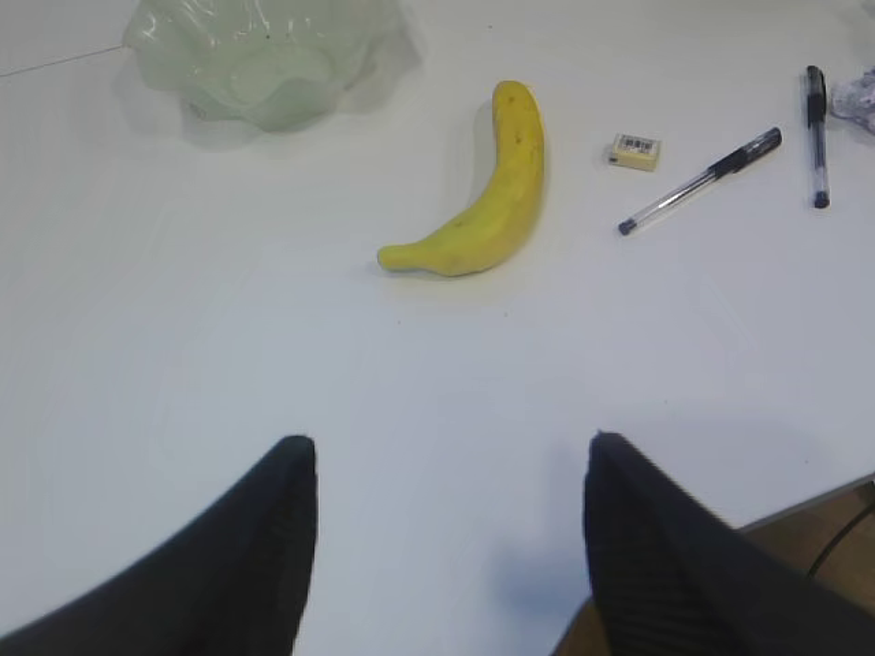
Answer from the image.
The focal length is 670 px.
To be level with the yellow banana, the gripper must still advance 32.5 centimetres.
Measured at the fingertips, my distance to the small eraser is 40.8 centimetres.
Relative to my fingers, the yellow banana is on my right.
